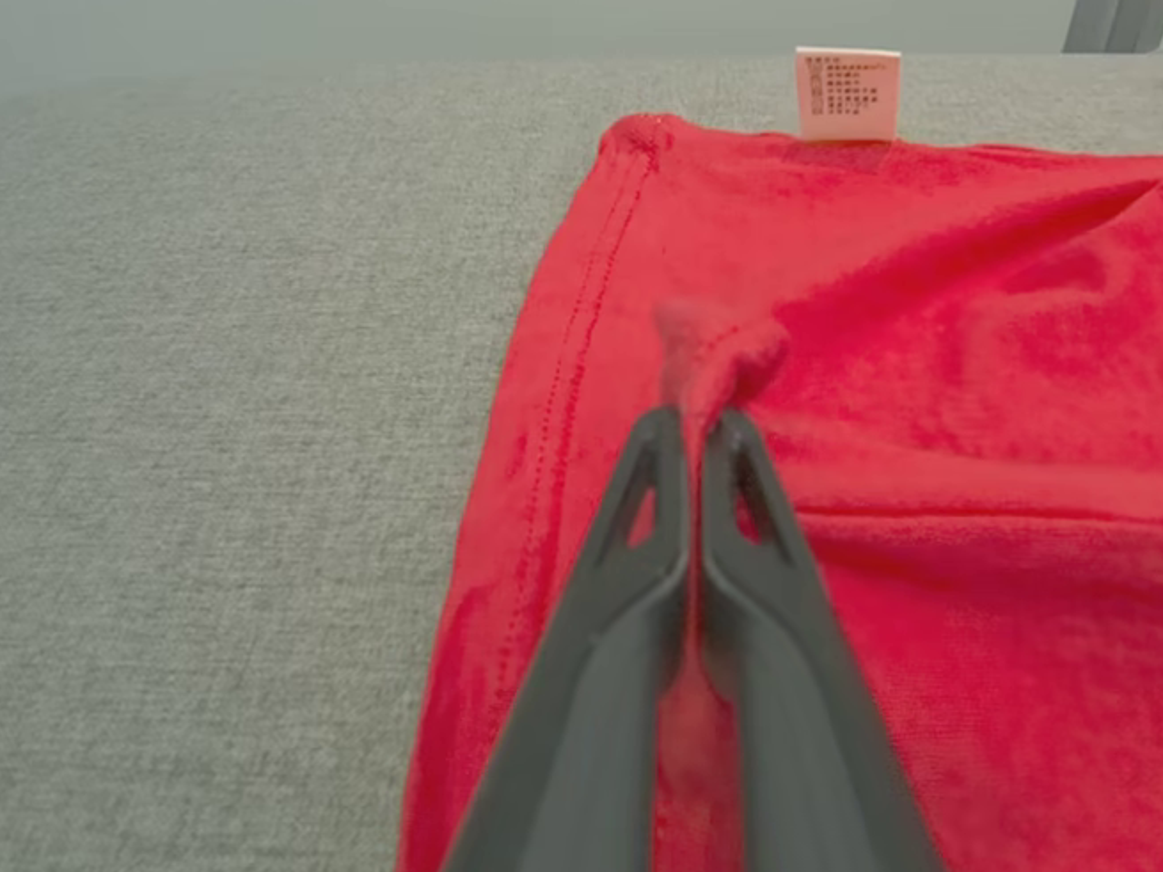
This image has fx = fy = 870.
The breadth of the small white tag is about 26 millimetres.
